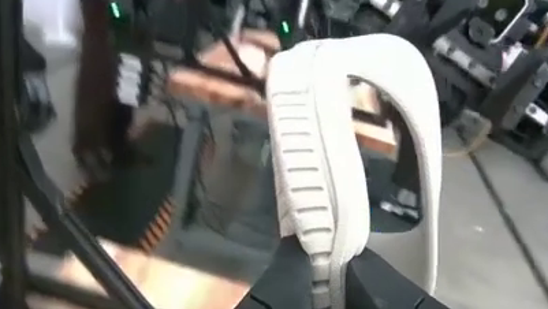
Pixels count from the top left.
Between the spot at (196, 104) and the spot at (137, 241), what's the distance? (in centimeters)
79.2 cm
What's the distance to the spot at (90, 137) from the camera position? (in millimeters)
2328 mm
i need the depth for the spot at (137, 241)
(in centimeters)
196.9 cm
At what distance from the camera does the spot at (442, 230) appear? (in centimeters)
274.8 cm
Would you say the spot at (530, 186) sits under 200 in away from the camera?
yep
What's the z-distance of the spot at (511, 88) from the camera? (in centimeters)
30.9 cm
